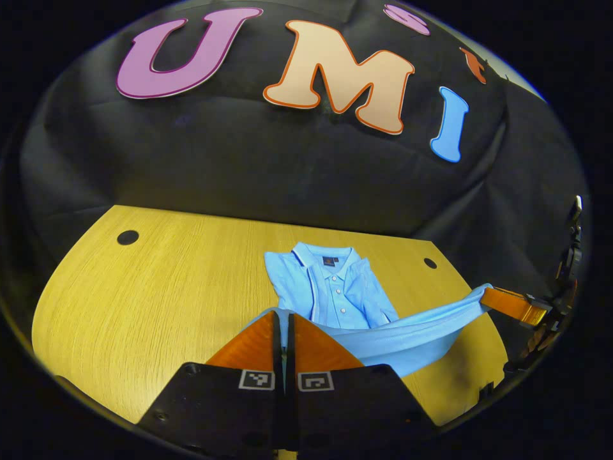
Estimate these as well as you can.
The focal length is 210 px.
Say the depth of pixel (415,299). 0.375 metres
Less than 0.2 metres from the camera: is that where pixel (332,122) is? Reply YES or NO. NO
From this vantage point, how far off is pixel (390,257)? 0.492 metres
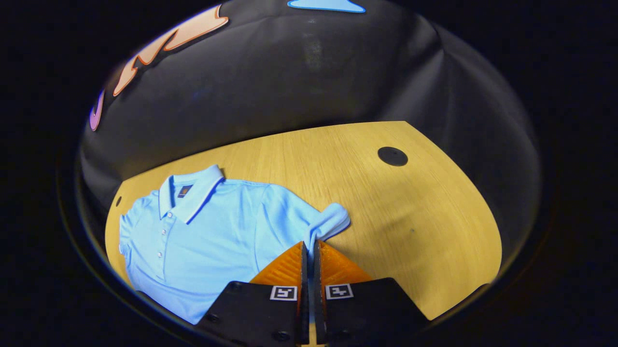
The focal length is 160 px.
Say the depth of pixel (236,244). 0.147 metres
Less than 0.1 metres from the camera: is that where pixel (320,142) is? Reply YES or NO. NO
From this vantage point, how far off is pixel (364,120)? 0.337 metres
